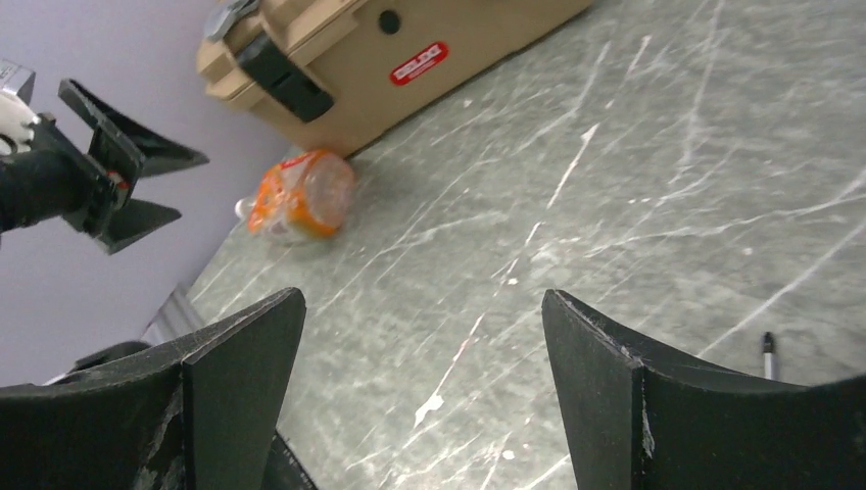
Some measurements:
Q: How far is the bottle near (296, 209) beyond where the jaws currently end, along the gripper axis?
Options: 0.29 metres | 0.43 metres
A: 0.29 metres
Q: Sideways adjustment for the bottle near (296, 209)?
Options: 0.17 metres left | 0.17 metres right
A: 0.17 metres left
